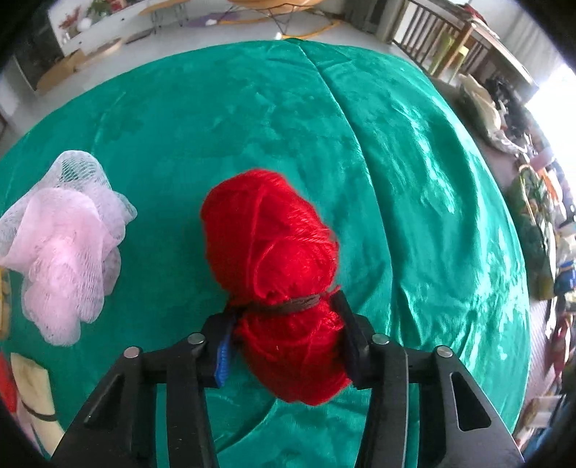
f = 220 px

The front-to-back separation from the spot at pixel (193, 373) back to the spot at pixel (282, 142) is 10.7 cm.
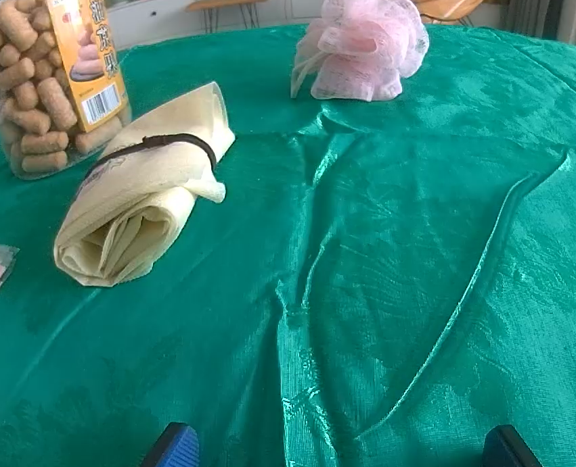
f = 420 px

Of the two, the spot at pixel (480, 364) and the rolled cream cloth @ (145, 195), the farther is the rolled cream cloth @ (145, 195).
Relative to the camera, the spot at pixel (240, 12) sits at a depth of 245.7 cm.
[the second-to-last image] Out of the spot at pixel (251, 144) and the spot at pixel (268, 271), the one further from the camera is the spot at pixel (251, 144).
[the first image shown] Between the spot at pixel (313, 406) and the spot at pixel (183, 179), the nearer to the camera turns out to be the spot at pixel (313, 406).
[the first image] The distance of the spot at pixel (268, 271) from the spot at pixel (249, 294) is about 1.2 cm.
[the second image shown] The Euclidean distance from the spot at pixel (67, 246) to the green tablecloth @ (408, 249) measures 14.2 cm.
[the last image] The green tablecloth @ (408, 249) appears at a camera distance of 16.1 cm.
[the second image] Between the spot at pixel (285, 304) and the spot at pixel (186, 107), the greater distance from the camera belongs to the spot at pixel (186, 107).
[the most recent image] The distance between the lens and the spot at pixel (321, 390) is 11.8 cm.
